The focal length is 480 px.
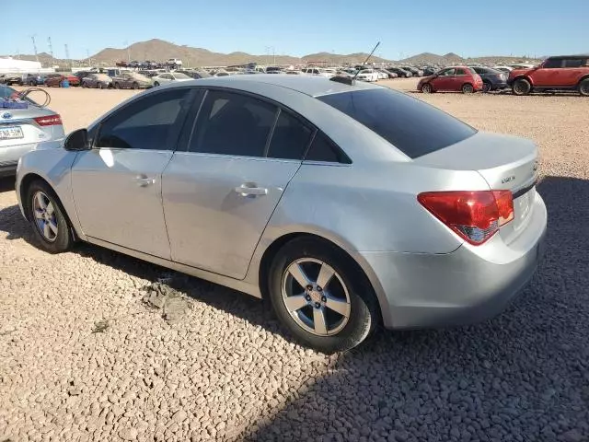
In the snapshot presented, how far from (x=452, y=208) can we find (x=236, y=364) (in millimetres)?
1540

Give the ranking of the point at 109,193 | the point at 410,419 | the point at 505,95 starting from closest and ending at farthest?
the point at 410,419 → the point at 109,193 → the point at 505,95

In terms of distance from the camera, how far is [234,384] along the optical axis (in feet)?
8.83

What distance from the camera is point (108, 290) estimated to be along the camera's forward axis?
3.83 metres

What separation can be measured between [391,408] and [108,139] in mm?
2932

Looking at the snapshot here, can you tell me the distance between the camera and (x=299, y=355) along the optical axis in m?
2.93

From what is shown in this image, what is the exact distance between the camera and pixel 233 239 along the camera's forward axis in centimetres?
307

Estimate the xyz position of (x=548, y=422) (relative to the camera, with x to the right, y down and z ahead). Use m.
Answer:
(1.23, 0.97, 2.31)

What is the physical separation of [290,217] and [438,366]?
3.98 ft

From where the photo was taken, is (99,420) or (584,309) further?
(584,309)

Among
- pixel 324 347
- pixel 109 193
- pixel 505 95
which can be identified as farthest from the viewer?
pixel 505 95

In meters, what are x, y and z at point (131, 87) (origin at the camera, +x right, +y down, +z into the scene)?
(-13.82, -11.33, 40.50)

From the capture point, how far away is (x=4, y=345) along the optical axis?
312 centimetres

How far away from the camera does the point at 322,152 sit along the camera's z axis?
277 cm

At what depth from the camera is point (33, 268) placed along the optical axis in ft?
13.9

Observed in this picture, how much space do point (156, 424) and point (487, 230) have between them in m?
1.94

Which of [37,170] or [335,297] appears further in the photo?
[37,170]

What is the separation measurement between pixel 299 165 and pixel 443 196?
2.80ft

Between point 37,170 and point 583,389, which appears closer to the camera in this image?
point 583,389

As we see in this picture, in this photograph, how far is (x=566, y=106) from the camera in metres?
17.8

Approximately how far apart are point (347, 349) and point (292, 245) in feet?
2.28

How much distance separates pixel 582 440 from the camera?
2.20 meters

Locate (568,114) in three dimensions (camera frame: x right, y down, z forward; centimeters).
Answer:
(878, -341, 1536)
